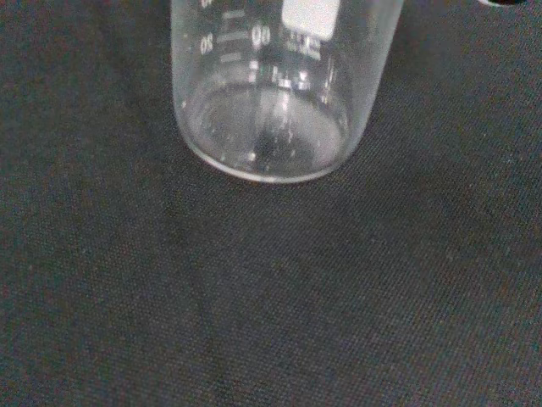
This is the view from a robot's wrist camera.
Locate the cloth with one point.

271,298

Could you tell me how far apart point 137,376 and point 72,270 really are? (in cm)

~3.1cm

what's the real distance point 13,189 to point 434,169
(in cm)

~11.3cm

